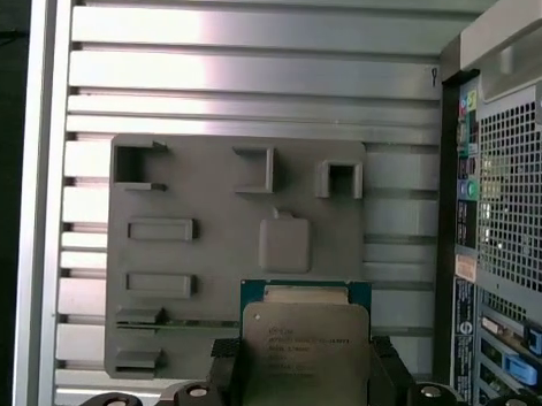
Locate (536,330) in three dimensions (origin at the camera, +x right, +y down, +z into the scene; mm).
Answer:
(147, 71, 253)

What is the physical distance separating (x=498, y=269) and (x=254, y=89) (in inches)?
9.39

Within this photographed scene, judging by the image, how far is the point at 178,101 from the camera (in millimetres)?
397

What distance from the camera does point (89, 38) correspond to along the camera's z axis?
0.40 m

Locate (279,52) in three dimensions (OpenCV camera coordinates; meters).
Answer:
(0.007, -0.132, 0.395)

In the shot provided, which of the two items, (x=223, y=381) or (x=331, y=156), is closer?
(x=223, y=381)

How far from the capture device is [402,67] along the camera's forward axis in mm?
393

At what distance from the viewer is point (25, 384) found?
40.5 centimetres

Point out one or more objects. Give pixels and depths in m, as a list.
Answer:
- cpu (304, 353): 0.155 m
- slatted table (256, 14): 0.393 m
- gray fixture plate (198, 197): 0.392 m

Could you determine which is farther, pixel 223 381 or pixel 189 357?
pixel 189 357

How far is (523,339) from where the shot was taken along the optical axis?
27.2 cm

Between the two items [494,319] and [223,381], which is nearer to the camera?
[223,381]

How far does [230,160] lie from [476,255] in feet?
0.69

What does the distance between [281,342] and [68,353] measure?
31.9 centimetres

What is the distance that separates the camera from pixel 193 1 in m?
0.39

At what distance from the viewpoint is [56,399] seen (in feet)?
1.33

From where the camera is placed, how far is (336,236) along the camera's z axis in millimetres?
392
